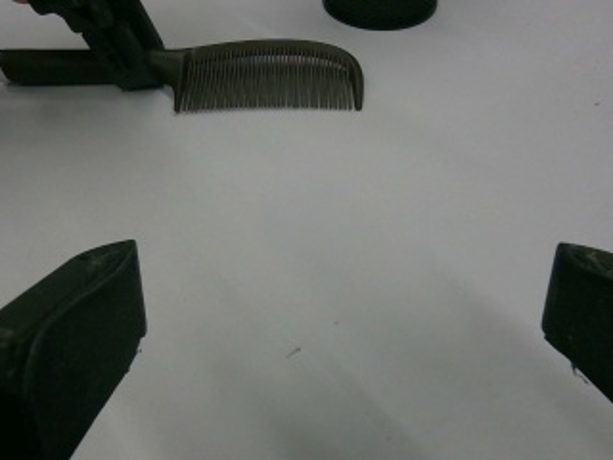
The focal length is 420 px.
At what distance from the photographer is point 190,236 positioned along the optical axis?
0.601 ft

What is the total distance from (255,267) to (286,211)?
0.032 m

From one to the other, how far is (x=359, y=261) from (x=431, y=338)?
4.1 centimetres

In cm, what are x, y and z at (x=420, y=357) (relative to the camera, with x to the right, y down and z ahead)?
(4.1, 4.6, 14.9)

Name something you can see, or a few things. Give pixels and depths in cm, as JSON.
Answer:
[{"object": "comb", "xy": [267, 73], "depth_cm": 24.4}]

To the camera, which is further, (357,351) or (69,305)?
(357,351)

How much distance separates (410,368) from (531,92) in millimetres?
182

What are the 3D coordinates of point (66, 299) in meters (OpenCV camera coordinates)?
(-0.036, 0.010, 0.062)

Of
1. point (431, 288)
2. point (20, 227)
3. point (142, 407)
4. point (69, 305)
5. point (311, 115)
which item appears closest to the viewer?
point (69, 305)

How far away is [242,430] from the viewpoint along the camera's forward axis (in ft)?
0.447

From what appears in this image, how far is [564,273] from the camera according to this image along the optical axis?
0.276 ft

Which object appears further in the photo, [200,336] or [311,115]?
[311,115]

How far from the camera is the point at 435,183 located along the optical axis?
19.8 centimetres

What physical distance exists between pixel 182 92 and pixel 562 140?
0.207m

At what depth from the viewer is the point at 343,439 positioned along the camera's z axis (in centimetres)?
13.4

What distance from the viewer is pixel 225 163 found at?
0.685ft

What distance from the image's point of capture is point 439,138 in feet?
0.710

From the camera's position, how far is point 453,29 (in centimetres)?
27.9
